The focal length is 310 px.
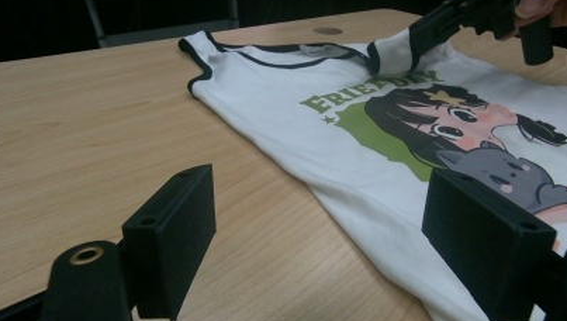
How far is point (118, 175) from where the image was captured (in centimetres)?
20.0

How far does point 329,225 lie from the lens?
16.7 cm

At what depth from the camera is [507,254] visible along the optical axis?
0.208 feet

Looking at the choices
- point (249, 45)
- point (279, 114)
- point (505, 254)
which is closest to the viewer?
point (505, 254)

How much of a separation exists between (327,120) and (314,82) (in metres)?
0.081

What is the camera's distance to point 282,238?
0.523 feet

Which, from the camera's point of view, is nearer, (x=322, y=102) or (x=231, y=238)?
(x=231, y=238)

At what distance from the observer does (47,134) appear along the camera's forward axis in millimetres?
238

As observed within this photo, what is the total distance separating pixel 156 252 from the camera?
0.065 m

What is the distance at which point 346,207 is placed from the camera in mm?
171

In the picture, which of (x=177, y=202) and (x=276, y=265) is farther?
(x=276, y=265)

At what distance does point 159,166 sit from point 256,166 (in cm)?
6.5

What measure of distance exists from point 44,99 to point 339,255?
30.3 cm

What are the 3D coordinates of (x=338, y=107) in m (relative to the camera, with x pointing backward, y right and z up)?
(-0.274, 0.050, 0.047)

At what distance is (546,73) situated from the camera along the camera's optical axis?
1.171 ft

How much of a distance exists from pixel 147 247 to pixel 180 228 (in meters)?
0.011

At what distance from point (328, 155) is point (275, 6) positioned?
5.583 feet

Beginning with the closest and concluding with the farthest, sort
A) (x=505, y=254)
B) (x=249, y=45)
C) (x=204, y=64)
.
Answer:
(x=505, y=254), (x=204, y=64), (x=249, y=45)

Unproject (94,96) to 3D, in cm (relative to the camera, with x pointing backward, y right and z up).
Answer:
(-29.3, -18.0, 6.1)

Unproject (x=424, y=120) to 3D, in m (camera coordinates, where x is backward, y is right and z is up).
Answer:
(-0.254, 0.118, 0.034)

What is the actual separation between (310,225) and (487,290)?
0.103 meters

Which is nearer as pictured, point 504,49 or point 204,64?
point 204,64

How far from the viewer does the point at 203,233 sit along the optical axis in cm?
9.1
